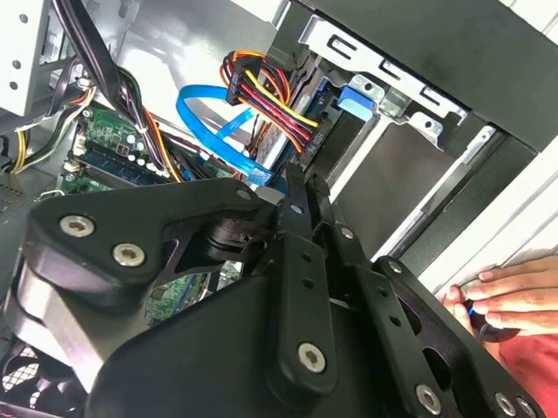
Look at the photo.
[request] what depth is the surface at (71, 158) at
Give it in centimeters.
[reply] 30.9cm
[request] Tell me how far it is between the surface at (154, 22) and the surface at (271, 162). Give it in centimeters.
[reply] 19.1cm
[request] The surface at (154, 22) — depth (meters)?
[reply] 0.287m
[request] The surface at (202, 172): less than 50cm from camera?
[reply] Yep
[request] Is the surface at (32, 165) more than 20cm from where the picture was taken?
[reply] Yep
